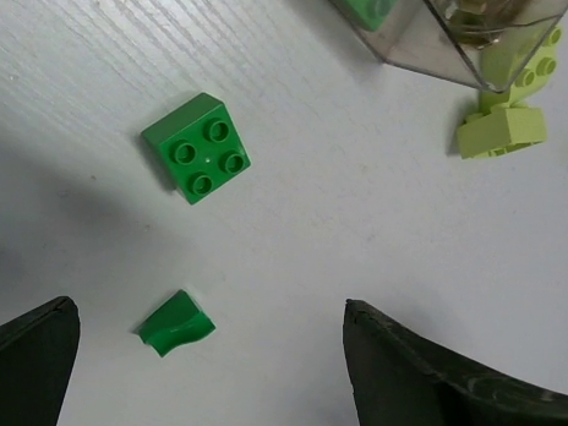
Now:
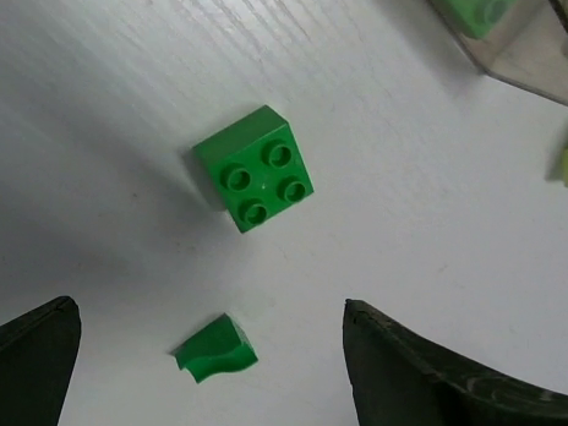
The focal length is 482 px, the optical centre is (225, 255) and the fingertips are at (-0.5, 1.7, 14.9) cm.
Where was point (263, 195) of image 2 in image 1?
[208, 168]
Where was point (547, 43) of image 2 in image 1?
[428, 32]
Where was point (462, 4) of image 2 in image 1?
[356, 1]
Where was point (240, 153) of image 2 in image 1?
[185, 131]
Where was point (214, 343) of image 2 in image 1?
[174, 316]
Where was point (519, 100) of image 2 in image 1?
[415, 86]
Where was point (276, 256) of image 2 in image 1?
[223, 229]
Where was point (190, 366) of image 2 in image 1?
[153, 341]
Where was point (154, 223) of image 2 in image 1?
[112, 202]
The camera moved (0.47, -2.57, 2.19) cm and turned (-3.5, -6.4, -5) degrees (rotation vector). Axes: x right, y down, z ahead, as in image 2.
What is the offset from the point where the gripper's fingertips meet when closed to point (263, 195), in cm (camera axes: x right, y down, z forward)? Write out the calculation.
Match in image 1: (208, 168)
Lens distortion: small
Without the rotation = (208, 168) rotated by (3.5, 6.4, 5) degrees = (271, 138)
Parallax in y = 138 - 195 = -57 px
Pixels from centre = 138 - 255 = -117 px
Depth = (focal length * move down - pixels from centre * move ahead) / parallax = (482 * (-2.57) - (-117) * 2.19) / (-57) = (-1238.74 - (-256.23)) / (-57) = -982.51 / (-57) = 17.2 cm
Right of the camera = (x - centre x) * depth / focal length = (263 - 225) * 17.2 / 482 = 1.4 cm
Down from the camera = (y - centre y) * depth / focal length = (195 - 255) * 17.2 / 482 = -2.1 cm
Offset = (right, down, depth) - fingertips = (1.4, -2.1, 17.2) - (-0.5, 1.7, 14.9) = (1.9, -3.8, 2.3) cm
Between the fingers? no
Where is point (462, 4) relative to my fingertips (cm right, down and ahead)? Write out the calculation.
Match in image 1: (356, 1)
Lens distortion: small
Without the rotation = (356, 1) rotated by (3.5, 6.4, 5) degrees = (447, -34)
Parallax in y = -34 - 4 = -38 px
Pixels from centre = -34 - 255 = -289 px
Depth = (focal length * move down - pixels from centre * move ahead) / parallax = (482 * (-2.57) - (-289) * 2.19) / (-38) = (-1238.74 - (-632.91)) / (-38) = -605.83 / (-38) = 15.9 cm
Right of the camera: about 8.0 cm
Down from the camera: about -8.4 cm
Offset = (right, down, depth) - fingertips = (8.0, -8.4, 15.9) - (-0.5, 1.7, 14.9) = (8.5, -10.1, 1.0) cm
Between the fingers? no
